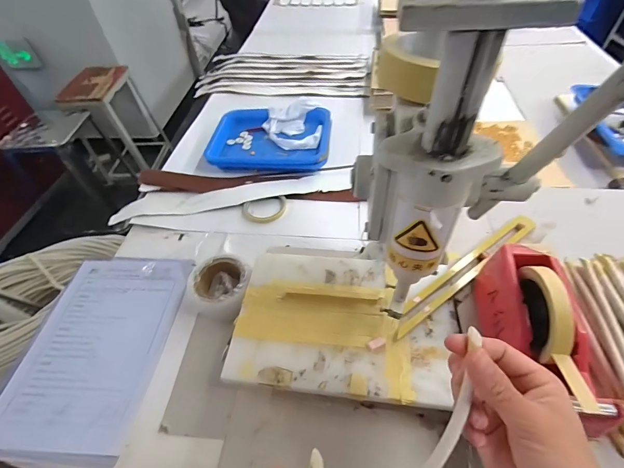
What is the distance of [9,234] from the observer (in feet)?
4.514

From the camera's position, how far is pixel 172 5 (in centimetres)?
187.5

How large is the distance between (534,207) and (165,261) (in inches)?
25.89

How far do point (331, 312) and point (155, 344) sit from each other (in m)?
0.277

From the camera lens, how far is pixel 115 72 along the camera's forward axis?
1464 mm

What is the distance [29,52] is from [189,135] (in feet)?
4.432

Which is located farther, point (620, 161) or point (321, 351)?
point (620, 161)

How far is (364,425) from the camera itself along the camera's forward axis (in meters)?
0.411

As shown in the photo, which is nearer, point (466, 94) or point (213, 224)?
point (466, 94)

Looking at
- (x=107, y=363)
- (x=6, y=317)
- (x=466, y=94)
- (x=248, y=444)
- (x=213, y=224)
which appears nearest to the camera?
(x=466, y=94)

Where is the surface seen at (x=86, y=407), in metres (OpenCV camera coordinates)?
(-0.302, 0.233, 0.436)

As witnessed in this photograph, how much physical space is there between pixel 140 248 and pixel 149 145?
1415 mm

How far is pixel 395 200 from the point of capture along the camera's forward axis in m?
0.276

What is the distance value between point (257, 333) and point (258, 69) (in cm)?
92.3

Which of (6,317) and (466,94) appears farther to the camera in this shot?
(6,317)

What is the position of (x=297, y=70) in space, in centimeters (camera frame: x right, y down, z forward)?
(-4.8, -52.6, 104.6)

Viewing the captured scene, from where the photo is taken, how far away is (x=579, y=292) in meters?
0.392

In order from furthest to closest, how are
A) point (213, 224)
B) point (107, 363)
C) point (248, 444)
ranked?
point (213, 224) > point (107, 363) > point (248, 444)

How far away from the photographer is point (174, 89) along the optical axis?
191.1 centimetres

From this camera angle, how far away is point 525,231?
1.689 ft

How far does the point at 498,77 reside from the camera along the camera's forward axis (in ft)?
3.060

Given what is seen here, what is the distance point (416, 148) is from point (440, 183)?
3.3 centimetres

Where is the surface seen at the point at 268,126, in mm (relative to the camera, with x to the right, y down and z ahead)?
(-108, -268, 808)
